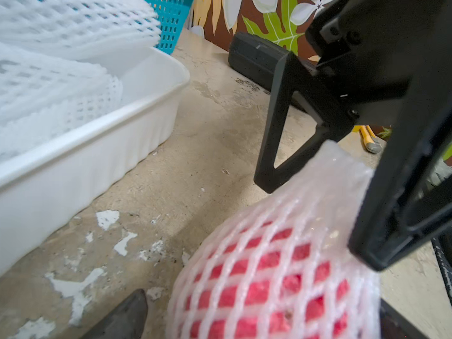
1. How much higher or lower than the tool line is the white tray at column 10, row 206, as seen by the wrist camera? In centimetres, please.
Up 4.3 cm.
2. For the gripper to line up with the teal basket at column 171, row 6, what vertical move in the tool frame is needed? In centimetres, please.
Up 16.7 cm.
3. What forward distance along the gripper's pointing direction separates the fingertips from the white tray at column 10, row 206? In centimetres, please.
0.7 cm.
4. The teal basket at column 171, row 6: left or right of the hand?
Left.
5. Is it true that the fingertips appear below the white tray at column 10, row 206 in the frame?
Yes.
